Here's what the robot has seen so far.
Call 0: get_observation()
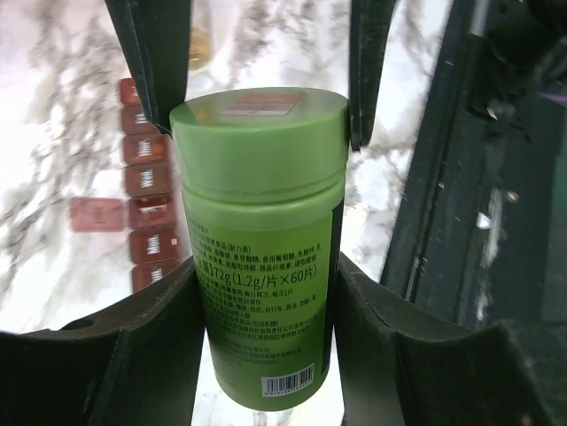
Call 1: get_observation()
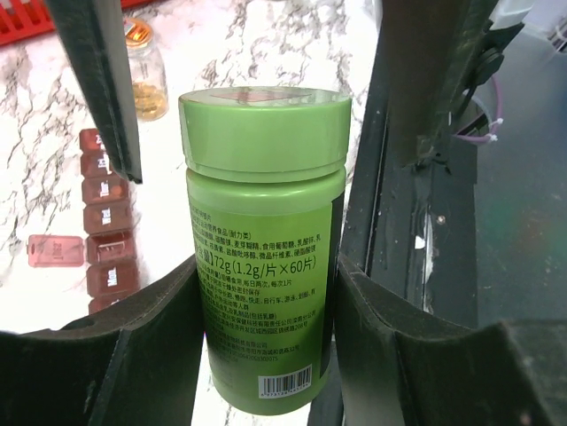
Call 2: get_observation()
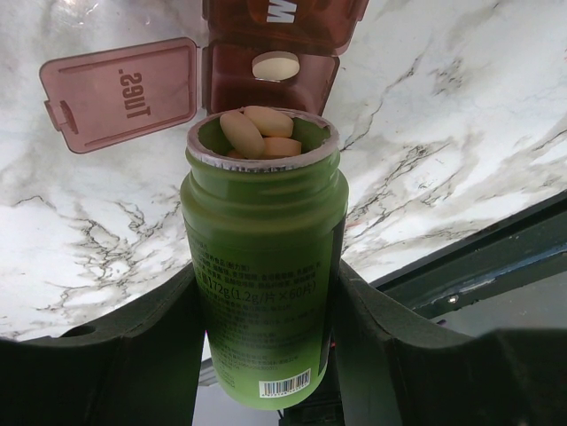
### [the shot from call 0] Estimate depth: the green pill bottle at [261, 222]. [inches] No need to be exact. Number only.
3

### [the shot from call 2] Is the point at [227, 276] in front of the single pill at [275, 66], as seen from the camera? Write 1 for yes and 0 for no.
1

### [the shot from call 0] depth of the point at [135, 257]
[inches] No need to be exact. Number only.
11

